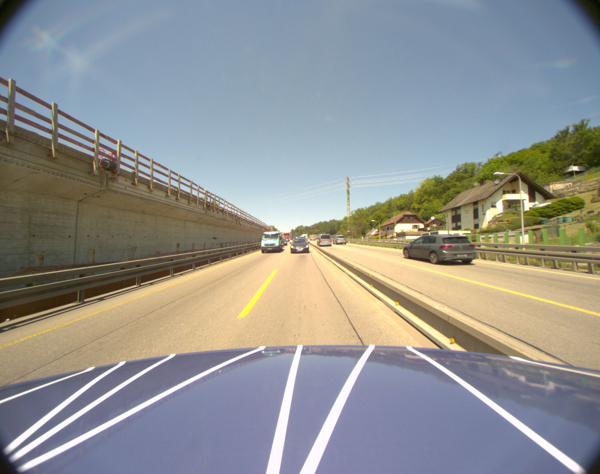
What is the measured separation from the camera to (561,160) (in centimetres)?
6051

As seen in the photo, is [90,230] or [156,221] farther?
[156,221]

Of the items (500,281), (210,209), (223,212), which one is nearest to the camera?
(500,281)

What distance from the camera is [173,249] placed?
1570 centimetres

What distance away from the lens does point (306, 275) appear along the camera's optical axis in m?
9.12

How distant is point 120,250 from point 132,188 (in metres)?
3.26

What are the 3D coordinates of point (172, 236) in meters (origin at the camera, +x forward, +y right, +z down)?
(15.56, -9.35, -0.02)

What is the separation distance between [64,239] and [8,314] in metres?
5.90

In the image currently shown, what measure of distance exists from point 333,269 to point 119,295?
8449mm

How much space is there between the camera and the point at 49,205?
7856 mm

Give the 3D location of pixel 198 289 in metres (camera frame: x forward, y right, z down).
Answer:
(7.27, -3.47, 1.81)

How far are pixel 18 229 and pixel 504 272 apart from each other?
1756cm

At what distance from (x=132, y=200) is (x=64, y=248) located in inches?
130

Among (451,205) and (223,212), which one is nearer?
(223,212)

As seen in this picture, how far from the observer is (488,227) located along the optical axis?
3633cm

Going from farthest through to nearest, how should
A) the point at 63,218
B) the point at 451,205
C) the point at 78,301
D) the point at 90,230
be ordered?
the point at 451,205
the point at 90,230
the point at 63,218
the point at 78,301

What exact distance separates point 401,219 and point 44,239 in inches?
2812

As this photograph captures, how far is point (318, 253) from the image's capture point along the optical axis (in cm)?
2113

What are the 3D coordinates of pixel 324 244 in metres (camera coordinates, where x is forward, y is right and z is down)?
(29.85, 3.46, 1.08)

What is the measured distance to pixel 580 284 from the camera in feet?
21.2

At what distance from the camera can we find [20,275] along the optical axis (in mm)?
7012

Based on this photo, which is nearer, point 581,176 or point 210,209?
point 210,209

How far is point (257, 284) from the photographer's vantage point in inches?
303
